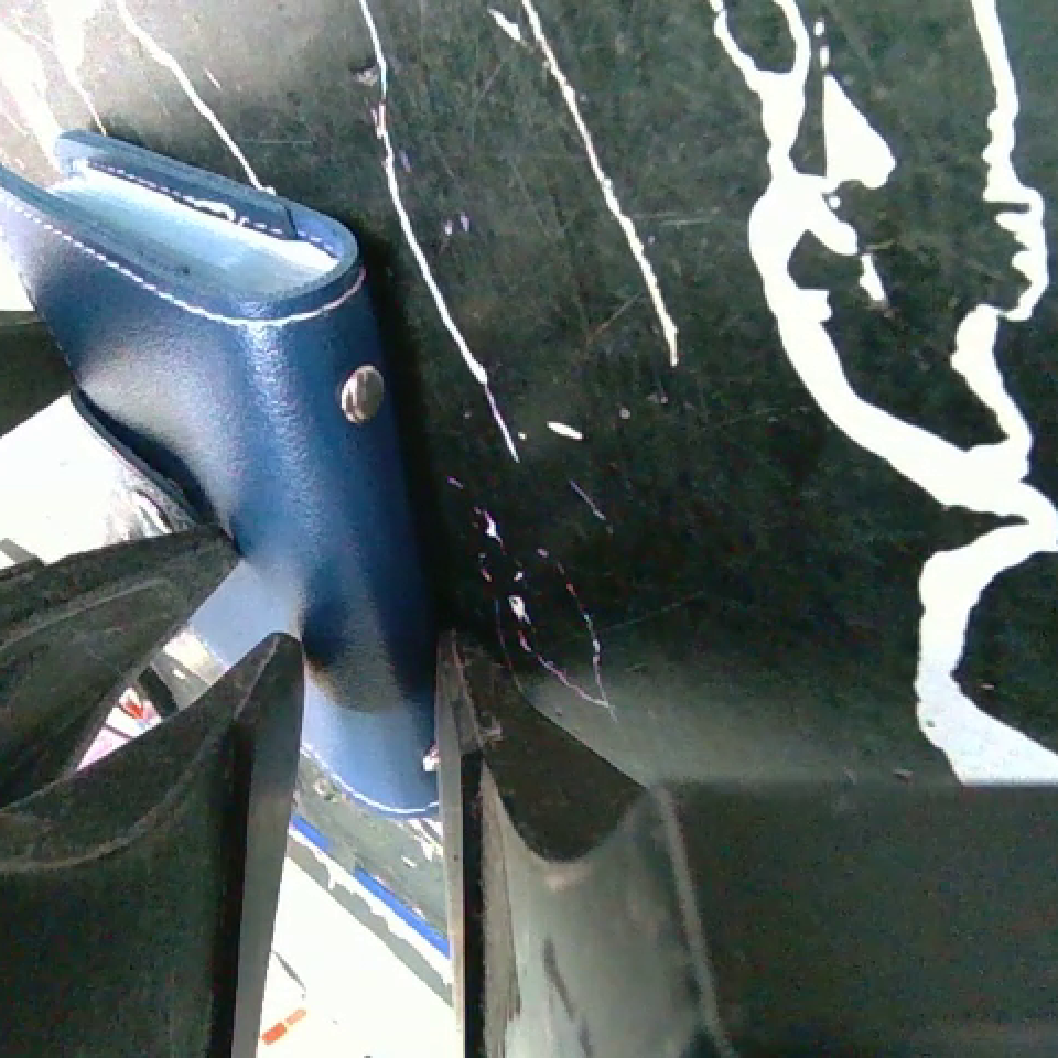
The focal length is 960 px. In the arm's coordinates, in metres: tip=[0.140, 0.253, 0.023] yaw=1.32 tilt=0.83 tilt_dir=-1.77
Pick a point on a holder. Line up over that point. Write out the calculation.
Holder: at (228, 331)
Spot straight below the gripper: (363, 651)
Error right in the image ≈ -0.012 m
Error up in the image ≈ 0.061 m
Image right, in the arm's axes = (cos(yaw), sin(yaw)) = (cos(1.32), sin(1.32)) = (0.248, 0.969)
Image up, in the arm's axes = (-sin(yaw), cos(yaw)) = (-0.969, 0.248)
Move = error right × image right + error up × image up = -0.012 × (0.248, 0.969) + 0.061 × (-0.969, 0.248) = (-0.062, 0.003) m
Target = tip + move = (0.140, 0.253) + (-0.062, 0.003) = (0.078, 0.256) m
Length of the move = √((-0.062)² + 0.003²) = 0.062 m
Lined up before the move (within 0.02 m)? 0.062 ≥ 0.02, so no
